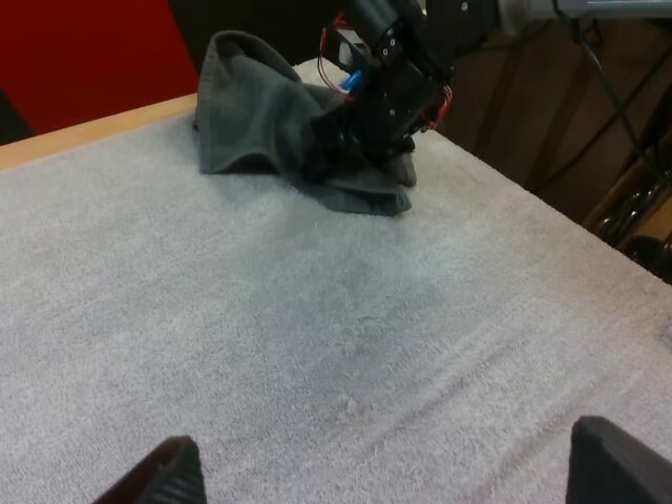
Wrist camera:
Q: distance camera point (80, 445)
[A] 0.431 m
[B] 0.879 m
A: A
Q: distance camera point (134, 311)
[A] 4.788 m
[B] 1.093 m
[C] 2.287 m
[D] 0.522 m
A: D
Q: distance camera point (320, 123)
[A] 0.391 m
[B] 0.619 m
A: B
